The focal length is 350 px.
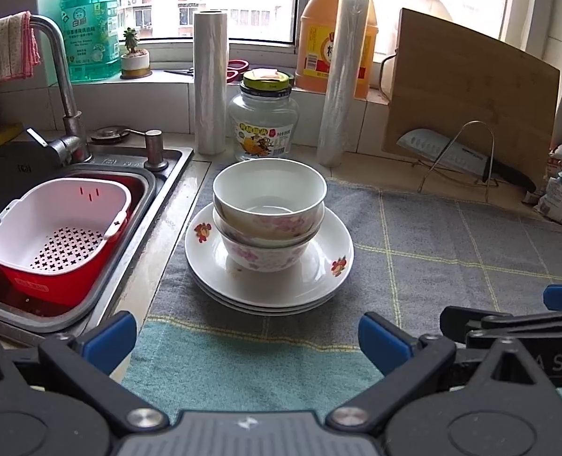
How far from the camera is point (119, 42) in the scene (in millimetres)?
629

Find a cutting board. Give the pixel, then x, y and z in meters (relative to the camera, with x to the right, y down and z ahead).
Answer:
(472, 100), at (0.339, -0.219, 0.516)

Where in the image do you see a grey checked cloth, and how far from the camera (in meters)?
[439,241], 0.482 meters

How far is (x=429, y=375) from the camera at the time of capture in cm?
7.3

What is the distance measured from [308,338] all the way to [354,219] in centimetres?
20.7

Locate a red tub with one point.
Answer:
(59, 232)

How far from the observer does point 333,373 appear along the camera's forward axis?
0.310 m

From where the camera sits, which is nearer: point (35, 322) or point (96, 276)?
point (35, 322)

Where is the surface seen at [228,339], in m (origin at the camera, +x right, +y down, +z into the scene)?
(-0.050, 0.108, 0.327)

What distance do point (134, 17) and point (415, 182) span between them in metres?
0.697

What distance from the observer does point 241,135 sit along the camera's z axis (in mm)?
544

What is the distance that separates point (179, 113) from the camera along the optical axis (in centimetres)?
63.8

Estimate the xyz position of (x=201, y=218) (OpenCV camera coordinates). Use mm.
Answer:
(-92, -11, 398)

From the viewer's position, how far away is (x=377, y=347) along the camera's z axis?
0.124 metres

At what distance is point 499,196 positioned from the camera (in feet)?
2.016

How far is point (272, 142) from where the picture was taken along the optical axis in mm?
547

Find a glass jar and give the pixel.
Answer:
(263, 119)

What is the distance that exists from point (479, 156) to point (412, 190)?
14.2cm

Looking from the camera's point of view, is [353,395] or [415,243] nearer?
[353,395]

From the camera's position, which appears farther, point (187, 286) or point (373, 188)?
point (373, 188)

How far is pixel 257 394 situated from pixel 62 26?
76.5cm
